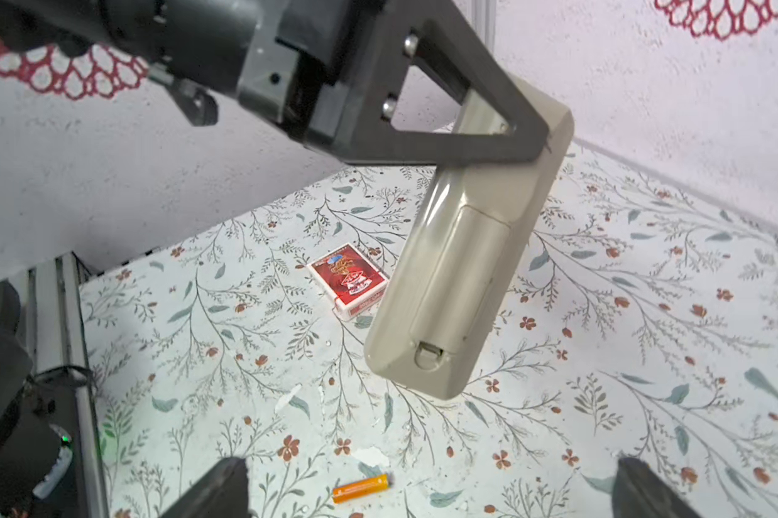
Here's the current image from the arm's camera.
Which statement about distance from the camera is true: the remote control @ x=453, y=278 is nearer or the batteries @ x=362, y=488 is nearer?
The remote control is nearer.
For which would a laser rangefinder at the camera measure a shorter light flight time: the batteries @ x=362, y=488 or the remote control @ x=453, y=278?
The remote control.
If you push the batteries @ x=362, y=488 sideways from its left side, as seen from the camera, does it move away from the gripper or toward the gripper?
Toward the gripper.
When handing tools across in bottom-to-top image order, which of the batteries @ x=362, y=488 or the remote control @ x=453, y=278 passes over first?
The batteries.
